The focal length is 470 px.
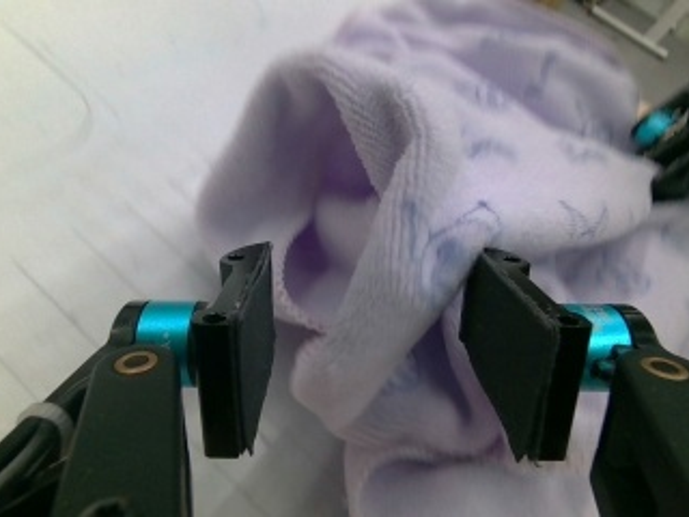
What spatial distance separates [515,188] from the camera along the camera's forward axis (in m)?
0.120

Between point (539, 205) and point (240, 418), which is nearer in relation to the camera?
point (240, 418)

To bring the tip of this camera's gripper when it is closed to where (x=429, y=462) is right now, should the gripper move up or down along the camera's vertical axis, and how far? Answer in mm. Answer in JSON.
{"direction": "down", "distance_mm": 38}

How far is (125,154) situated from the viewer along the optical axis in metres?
0.174

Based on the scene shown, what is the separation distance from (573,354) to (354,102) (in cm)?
6.6

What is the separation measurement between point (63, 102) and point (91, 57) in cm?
3.3

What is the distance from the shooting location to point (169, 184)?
173mm

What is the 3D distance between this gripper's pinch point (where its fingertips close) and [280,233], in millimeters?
33

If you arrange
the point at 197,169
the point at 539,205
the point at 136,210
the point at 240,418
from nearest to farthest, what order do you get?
1. the point at 240,418
2. the point at 539,205
3. the point at 136,210
4. the point at 197,169

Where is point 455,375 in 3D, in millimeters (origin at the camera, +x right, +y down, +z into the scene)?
(24, 26, 105)

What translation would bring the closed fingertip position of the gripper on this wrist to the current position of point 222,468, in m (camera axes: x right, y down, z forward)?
(-0.037, 0.049, 0.011)

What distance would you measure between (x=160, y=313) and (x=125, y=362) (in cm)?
1.3

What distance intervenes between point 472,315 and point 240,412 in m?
0.050

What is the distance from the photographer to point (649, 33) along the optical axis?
9.385 feet

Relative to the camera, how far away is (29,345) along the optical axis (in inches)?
4.88

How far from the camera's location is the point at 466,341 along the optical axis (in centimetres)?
9.9

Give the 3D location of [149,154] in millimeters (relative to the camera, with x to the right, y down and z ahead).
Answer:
(-76, -41, 178)

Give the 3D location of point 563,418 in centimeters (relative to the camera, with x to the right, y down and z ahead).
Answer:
(3.4, 2.5, 7.4)

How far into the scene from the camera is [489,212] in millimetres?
105

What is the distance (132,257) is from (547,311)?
5.00 inches

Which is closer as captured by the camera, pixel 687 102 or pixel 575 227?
pixel 575 227

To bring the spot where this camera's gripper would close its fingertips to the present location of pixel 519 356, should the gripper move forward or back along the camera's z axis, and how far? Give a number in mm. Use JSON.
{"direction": "back", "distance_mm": 34}

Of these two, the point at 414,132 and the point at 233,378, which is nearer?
the point at 233,378

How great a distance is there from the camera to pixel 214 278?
15.7cm

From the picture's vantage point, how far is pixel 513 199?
0.378 ft

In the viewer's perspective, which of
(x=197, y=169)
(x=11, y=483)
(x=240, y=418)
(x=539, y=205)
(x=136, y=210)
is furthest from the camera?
(x=197, y=169)
